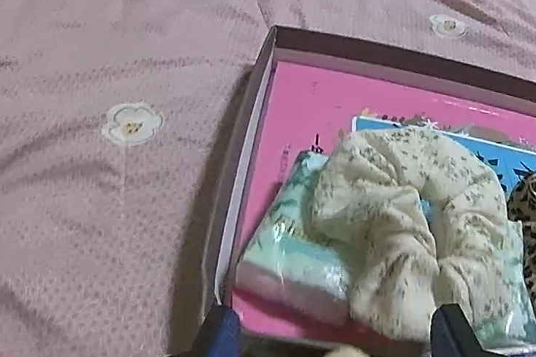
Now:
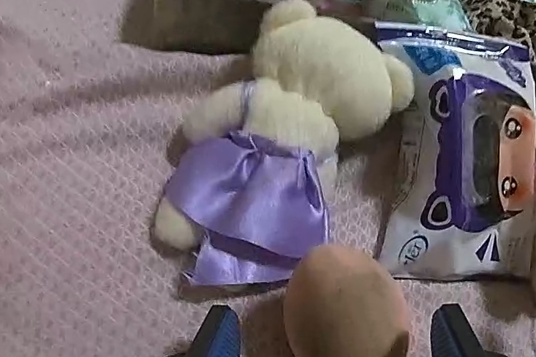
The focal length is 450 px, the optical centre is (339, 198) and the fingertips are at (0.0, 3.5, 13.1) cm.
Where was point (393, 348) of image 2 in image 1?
out of view
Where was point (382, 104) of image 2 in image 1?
out of view
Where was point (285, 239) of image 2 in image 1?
out of view
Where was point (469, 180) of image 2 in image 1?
out of view
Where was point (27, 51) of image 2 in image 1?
[72, 354]
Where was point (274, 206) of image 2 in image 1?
out of view
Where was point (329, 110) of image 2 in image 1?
out of view
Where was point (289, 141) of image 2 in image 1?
out of view
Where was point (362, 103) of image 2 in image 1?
out of view
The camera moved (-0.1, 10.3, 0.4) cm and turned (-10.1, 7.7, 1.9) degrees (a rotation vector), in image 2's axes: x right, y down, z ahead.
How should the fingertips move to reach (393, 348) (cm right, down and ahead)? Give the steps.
Match in image 1: out of view, so can't triangulate
Estimated depth ~ 12.1 cm
Right of the camera ~ 1.5 cm
Down from the camera ~ 4.2 cm
From the fingertips = (right, down, depth) - fingertips = (1.5, 4.2, 12.1) - (0.0, 3.5, 13.1) = (1.5, 0.7, -1.0) cm
Between the fingers? yes
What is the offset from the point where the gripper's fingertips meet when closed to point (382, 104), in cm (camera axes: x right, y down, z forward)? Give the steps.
Match in image 1: out of view, so can't triangulate
Estimated depth ~ 16.5 cm
Right of the camera = (x - centre x) * depth / focal length = (382 - 339) * 16.5 / 450 = 1.6 cm
Down from the camera = (y - centre y) * depth / focal length = (104 - 198) * 16.5 / 450 = -3.4 cm
From the fingertips = (right, down, depth) - fingertips = (1.6, -3.4, 16.5) - (0.0, 3.5, 13.1) = (1.6, -6.9, 3.4) cm
Between the fingers? no
